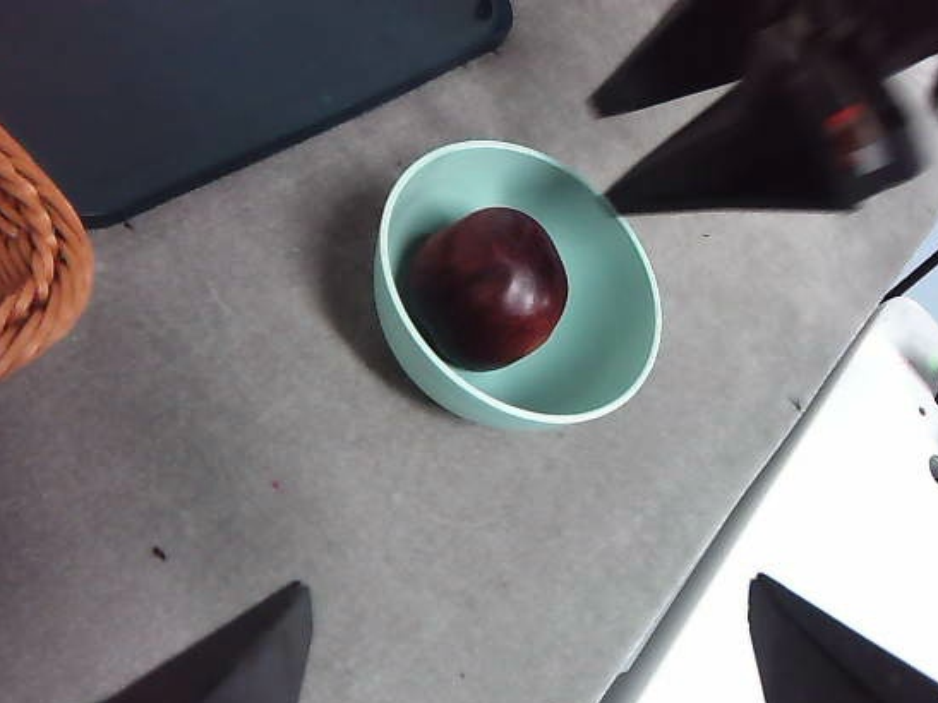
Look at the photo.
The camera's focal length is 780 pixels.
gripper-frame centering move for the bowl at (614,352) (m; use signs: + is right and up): 0.034, -0.022
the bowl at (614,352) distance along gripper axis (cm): 21.8
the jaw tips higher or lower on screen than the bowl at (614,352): lower
